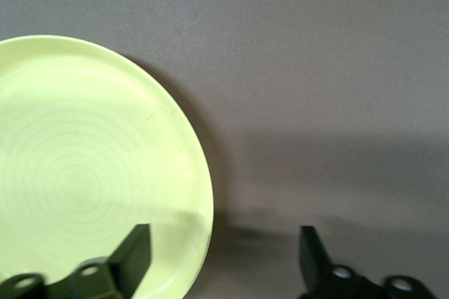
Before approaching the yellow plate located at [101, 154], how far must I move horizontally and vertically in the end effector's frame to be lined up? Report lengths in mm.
left by 78 millimetres / up by 42 millimetres
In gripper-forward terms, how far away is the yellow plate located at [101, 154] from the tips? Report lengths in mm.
22 millimetres
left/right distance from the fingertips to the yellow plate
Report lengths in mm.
left by 78 millimetres
